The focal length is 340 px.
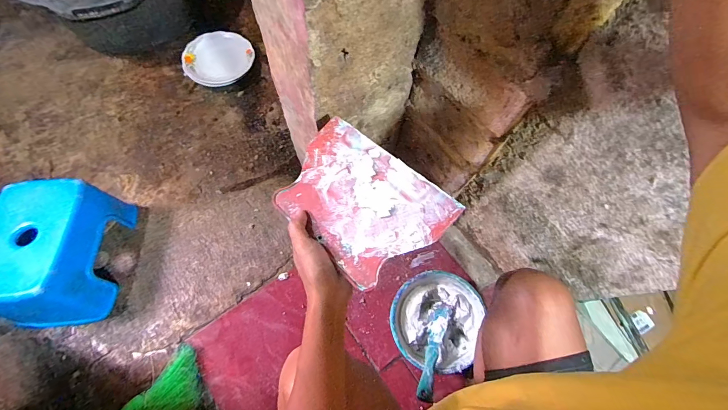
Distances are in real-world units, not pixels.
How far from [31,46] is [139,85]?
0.421 meters

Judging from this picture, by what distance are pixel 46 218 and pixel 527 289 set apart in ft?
2.954

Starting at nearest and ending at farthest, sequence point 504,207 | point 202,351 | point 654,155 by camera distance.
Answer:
1. point 654,155
2. point 504,207
3. point 202,351

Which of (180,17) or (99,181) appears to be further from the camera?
(180,17)

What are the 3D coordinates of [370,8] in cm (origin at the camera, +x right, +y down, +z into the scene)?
(0.7, -21.1, 36.2)

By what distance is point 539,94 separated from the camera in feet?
1.242

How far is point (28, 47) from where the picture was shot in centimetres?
108.9

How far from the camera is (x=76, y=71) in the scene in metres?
1.054

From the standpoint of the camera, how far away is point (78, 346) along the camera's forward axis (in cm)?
70.9

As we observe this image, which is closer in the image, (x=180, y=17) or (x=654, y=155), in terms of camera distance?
(x=654, y=155)

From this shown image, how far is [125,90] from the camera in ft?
3.341

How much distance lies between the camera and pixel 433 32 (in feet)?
1.469

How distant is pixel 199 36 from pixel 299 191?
36.86 inches

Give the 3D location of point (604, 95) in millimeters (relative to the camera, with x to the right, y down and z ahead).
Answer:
(261, -119, 366)

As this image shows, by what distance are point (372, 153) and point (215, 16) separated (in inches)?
39.46

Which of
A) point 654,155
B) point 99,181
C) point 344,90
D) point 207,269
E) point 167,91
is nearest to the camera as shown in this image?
point 654,155

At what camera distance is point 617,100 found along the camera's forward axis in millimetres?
359

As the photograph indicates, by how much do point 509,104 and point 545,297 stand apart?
268 millimetres

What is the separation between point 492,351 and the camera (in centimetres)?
50.6

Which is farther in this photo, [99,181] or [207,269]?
[99,181]

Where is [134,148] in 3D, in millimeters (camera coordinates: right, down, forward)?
(-643, -158, 942)

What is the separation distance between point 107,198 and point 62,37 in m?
0.742

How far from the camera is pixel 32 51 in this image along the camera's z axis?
42.66 inches
